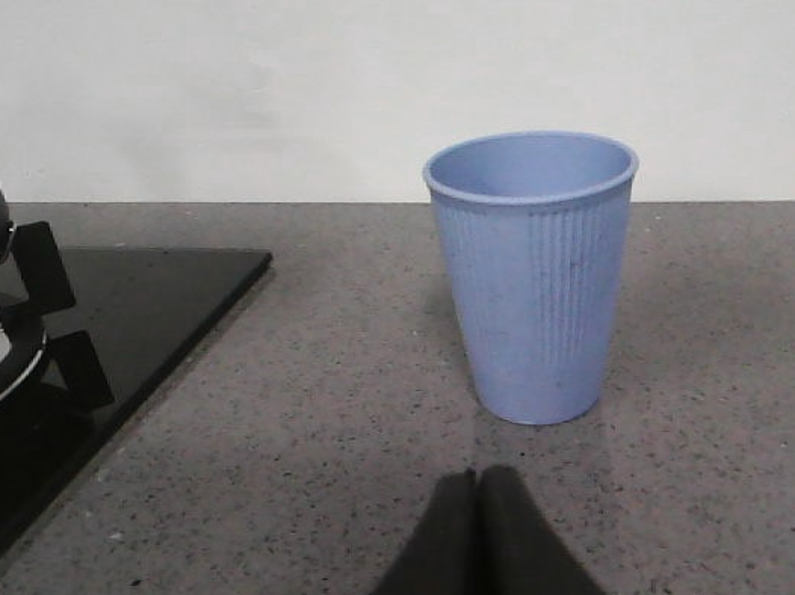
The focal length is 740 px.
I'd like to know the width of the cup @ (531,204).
65 mm
